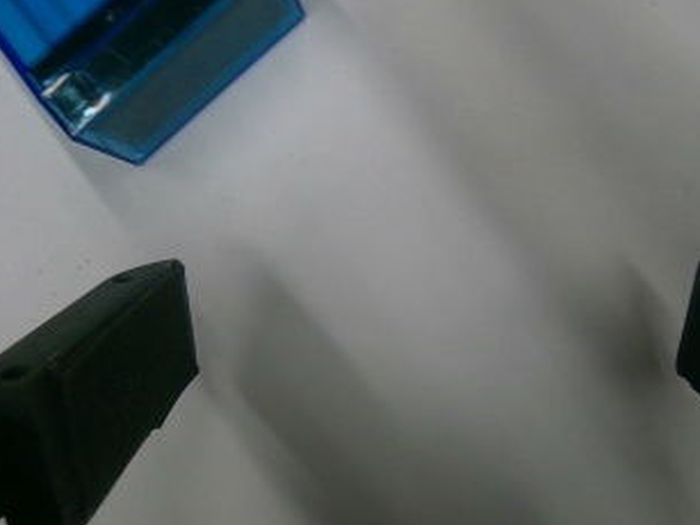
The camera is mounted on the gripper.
Give me the direct distance from the blue box at (140, 58) to the spot at (350, 17). About 45mm
The blue box at (140, 58) further away than the spot at (117, 441)? Yes
How far into the scene is the spot at (277, 427), counting from the camera? About 111mm
Please tell me the depth of the spot at (507, 391) as seen from the camera. About 103mm
